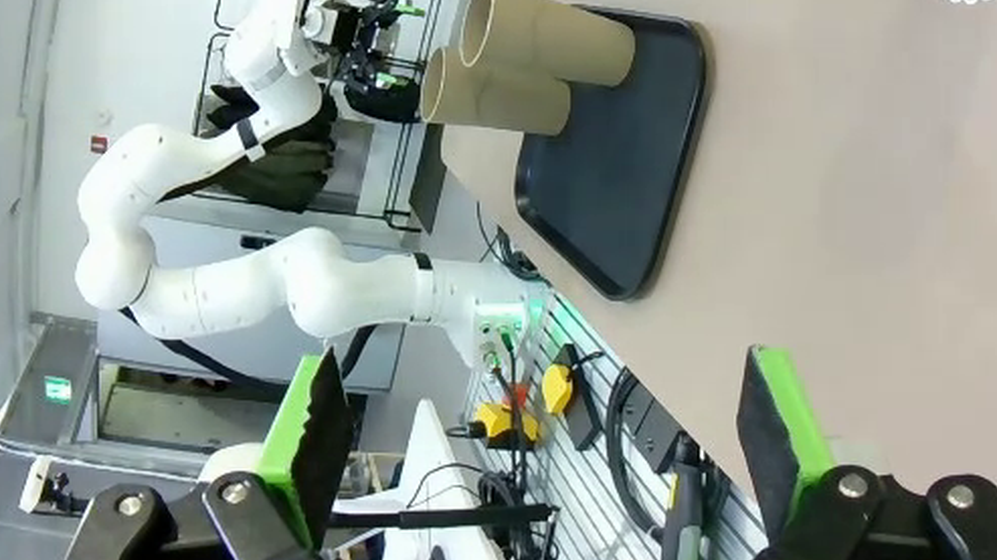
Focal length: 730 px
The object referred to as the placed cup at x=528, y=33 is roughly 6.8 inches long.
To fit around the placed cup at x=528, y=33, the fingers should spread 2.6 inches.
